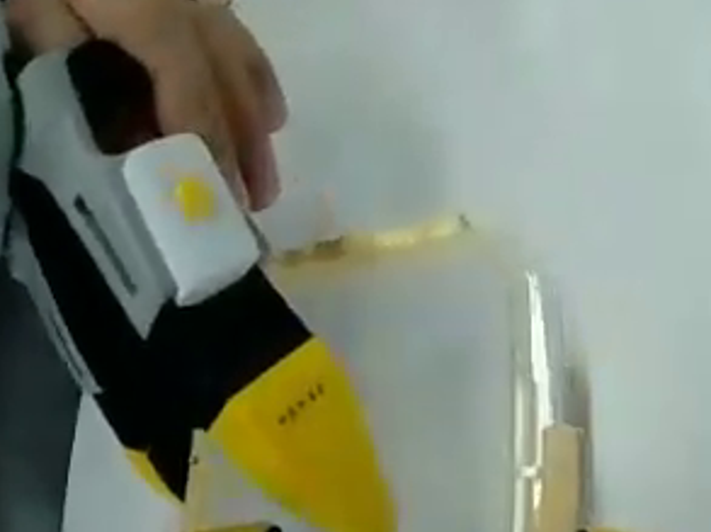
Query: Determine whether the spot at pixel x=413, y=214 is positioned at a distance of less than 40 cm from the camera.
Result: yes
Query: Of the spot at pixel x=442, y=431 and the spot at pixel x=175, y=25, which one is farther from the camera? Reply in plain English.
Result: The farther one is the spot at pixel x=442, y=431.
Query: Tell me how far into the scene the spot at pixel x=406, y=518 sits, measured from the camera. Reply in plain English.
Result: It's roughly 18.1 cm from the lens.
